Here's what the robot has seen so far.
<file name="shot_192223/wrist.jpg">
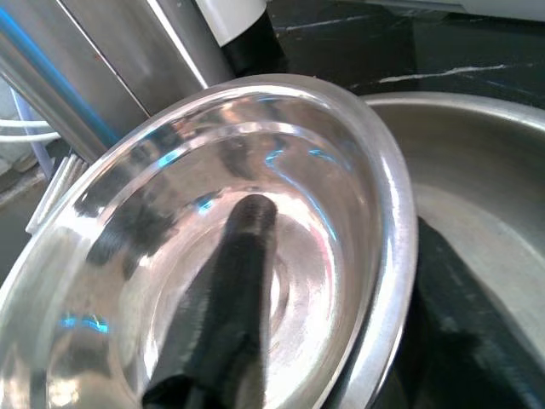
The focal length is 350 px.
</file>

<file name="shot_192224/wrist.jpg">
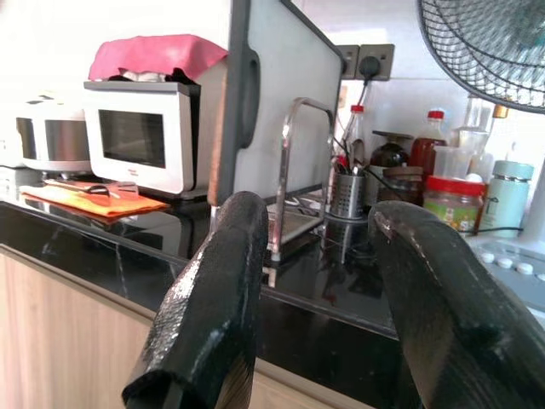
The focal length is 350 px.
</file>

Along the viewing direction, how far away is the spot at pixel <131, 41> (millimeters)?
769 mm

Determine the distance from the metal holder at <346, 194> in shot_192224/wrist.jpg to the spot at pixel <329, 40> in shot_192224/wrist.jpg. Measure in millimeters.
309 mm

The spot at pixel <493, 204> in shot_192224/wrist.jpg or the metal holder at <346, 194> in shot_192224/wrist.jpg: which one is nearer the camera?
The spot at pixel <493, 204> in shot_192224/wrist.jpg

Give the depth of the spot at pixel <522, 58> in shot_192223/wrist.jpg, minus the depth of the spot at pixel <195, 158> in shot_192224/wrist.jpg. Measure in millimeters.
-587 mm

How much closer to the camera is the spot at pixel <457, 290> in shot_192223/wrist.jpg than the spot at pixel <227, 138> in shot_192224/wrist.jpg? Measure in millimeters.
340 mm

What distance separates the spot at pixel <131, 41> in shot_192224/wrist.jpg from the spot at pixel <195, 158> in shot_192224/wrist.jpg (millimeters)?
308 mm

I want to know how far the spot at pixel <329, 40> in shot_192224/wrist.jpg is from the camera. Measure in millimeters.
597 mm

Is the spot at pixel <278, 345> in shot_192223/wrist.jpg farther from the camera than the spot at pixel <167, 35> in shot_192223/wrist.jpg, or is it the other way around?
The spot at pixel <167, 35> in shot_192223/wrist.jpg

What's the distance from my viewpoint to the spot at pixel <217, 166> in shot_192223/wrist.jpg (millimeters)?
151 mm

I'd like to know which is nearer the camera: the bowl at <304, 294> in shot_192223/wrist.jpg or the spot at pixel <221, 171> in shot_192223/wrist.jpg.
The bowl at <304, 294> in shot_192223/wrist.jpg

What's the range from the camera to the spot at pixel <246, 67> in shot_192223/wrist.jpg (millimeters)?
319 mm

